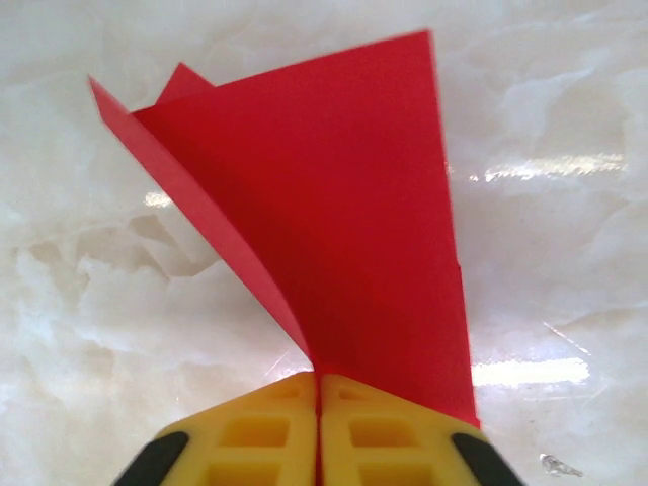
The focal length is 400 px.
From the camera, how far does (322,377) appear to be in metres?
0.086

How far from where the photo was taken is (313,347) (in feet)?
0.391

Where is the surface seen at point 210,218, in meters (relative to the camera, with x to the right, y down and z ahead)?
(-0.031, -0.008, 0.116)

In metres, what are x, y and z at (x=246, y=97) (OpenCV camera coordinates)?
(-0.019, -0.040, 0.108)

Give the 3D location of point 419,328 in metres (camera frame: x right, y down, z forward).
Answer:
(0.029, 0.023, 0.112)

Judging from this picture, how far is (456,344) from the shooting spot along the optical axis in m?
0.114

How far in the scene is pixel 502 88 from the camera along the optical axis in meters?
0.100

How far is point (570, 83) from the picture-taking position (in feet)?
0.322

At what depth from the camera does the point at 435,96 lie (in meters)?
0.102

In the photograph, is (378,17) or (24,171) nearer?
(378,17)

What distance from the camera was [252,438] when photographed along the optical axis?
2.86 inches

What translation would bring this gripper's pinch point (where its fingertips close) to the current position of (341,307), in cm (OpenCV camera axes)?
(0.6, -1.7, 2.1)

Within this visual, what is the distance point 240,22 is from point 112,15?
1.41 inches

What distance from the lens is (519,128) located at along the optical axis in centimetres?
10.2

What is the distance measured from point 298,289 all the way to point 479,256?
0.170 ft

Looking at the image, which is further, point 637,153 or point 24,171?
point 24,171

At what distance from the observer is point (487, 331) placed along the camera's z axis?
4.47 inches

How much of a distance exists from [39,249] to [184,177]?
2.17 inches

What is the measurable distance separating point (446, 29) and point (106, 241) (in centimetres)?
11.3

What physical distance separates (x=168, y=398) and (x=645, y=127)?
0.157 m

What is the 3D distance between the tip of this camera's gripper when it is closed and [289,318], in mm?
30

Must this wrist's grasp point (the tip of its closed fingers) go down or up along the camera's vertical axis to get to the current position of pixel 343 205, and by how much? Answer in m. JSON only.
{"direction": "up", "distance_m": 0.046}

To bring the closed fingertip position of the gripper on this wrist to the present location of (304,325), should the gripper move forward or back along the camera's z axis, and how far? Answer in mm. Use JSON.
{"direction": "forward", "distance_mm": 25}

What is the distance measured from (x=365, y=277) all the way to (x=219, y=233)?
0.145 ft
